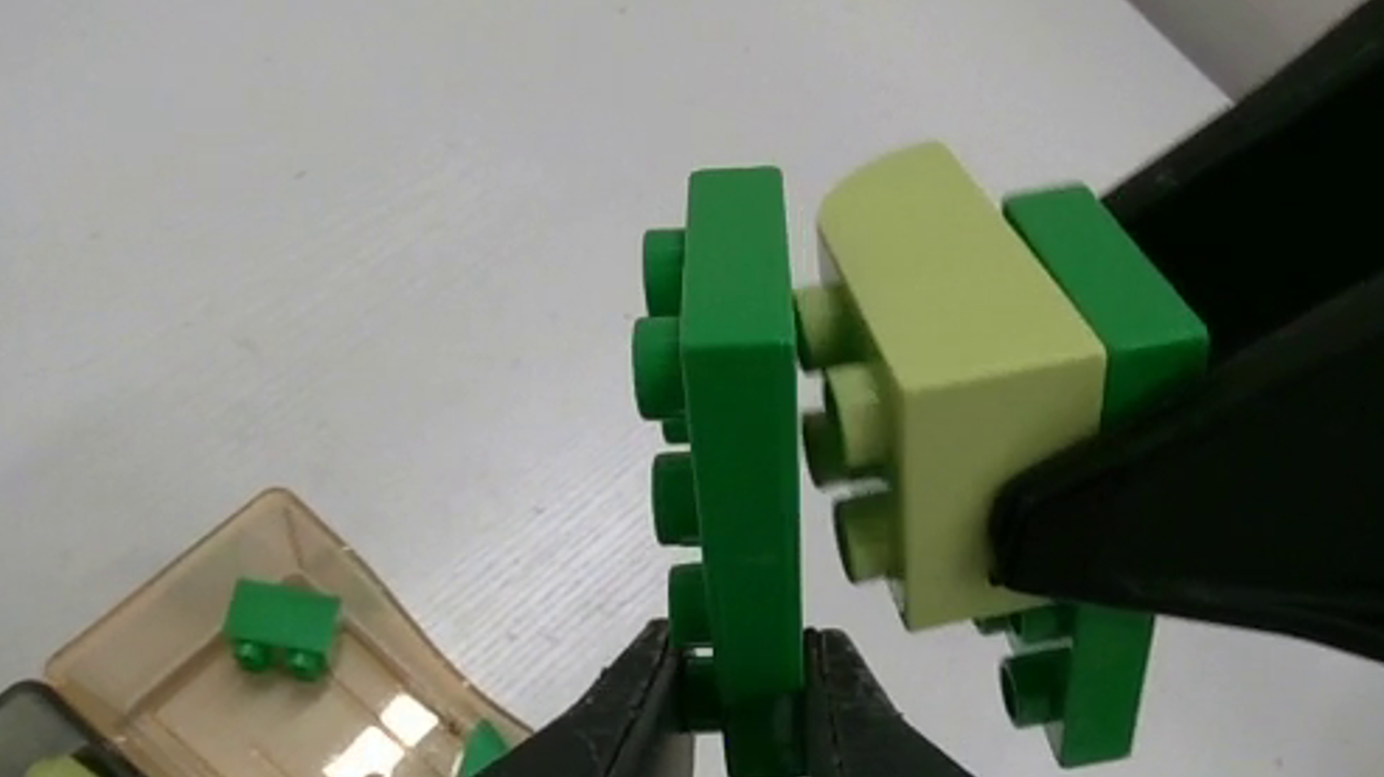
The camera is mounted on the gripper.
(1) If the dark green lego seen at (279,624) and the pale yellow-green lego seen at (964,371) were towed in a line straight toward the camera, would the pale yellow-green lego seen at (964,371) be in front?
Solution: Yes.
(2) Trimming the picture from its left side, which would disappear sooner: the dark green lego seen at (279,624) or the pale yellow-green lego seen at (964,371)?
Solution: The dark green lego.
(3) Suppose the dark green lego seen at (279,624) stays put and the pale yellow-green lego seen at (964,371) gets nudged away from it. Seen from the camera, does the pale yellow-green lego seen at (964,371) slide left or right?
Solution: Right.
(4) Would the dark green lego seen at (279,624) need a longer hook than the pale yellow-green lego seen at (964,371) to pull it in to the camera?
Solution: Yes.
